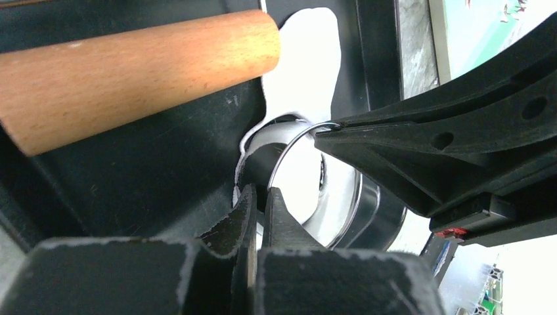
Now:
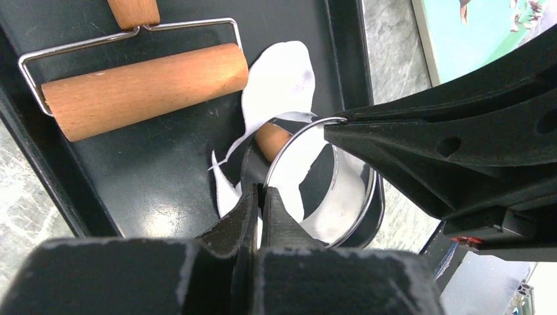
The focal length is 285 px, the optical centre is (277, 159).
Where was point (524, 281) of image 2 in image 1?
[495, 266]
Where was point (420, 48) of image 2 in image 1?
[430, 34]
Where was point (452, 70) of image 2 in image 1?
[456, 60]
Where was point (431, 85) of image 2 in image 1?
[437, 76]
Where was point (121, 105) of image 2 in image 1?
[113, 96]
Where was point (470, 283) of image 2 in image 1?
[458, 274]
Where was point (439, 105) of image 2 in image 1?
moved
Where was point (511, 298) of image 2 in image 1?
[484, 282]
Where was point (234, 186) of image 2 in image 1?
hidden
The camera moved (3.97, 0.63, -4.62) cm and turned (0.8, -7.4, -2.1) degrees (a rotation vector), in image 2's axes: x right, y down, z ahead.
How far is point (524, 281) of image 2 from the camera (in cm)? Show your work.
In image 1: (495, 266)
Lens distortion: small
With the camera's turn undone = (495, 266) rotated by (-0.8, 7.4, 2.1) degrees = (557, 293)
Disparity in x = 557 − 524 = 33 px
Pixels from centre = 557 − 277 = 280 px
Depth = (focal length × move right − pixels from centre × move ahead) ÷ disparity = (285 × 3.97 − 280 × (-4.62)) ÷ 33 = (1131.45 − (-1293.6)) ÷ 33 = 2425.05 ÷ 33 = 73.5 cm
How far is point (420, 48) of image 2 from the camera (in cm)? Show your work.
In image 1: (430, 34)
Lens distortion: small
With the camera's turn undone = (430, 34) rotated by (-0.8, 7.4, 2.1) degrees = (485, 35)
Disparity in x = 485 − 420 = 65 px
Pixels from centre = 485 − 277 = 208 px
Depth = (focal length × move right − pixels from centre × move ahead) ÷ disparity = (285 × 3.97 − 208 × (-4.62)) ÷ 65 = (1131.45 − (-960.96)) ÷ 65 = 2092.41 ÷ 65 = 32.2 cm
